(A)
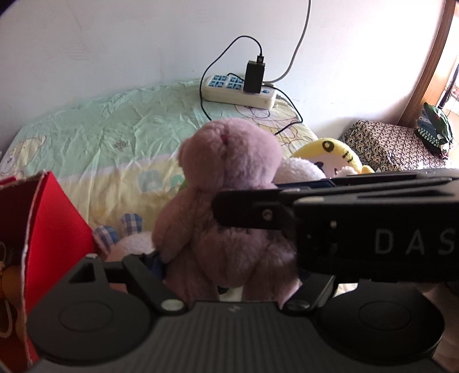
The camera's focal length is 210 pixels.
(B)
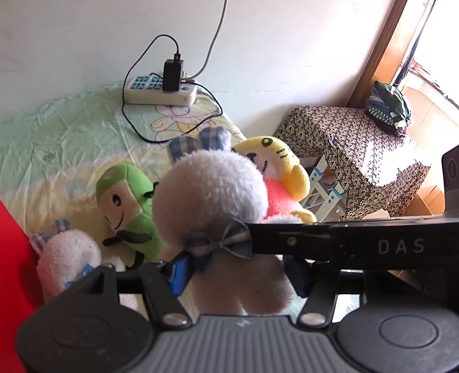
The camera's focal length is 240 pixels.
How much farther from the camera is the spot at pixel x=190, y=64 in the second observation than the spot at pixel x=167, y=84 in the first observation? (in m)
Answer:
0.12
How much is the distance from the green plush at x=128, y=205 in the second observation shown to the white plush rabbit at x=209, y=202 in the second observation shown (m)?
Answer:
0.15
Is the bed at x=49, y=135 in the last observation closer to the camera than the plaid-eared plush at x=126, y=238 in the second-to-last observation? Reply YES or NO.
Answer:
NO
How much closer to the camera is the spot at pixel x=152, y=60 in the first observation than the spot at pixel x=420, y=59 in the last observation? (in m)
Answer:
0.64
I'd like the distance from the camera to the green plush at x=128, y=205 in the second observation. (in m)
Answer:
0.23
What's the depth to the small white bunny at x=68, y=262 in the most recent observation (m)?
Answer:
0.18
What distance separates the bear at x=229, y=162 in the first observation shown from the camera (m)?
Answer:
0.10
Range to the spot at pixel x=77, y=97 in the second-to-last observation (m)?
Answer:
0.42
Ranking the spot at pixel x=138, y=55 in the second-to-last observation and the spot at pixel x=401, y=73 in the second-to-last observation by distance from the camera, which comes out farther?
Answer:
spot at pixel x=401, y=73 in the second-to-last observation
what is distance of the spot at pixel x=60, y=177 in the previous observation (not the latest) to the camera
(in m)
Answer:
0.27
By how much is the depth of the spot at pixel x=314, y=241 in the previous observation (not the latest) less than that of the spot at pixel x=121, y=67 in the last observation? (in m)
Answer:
0.44
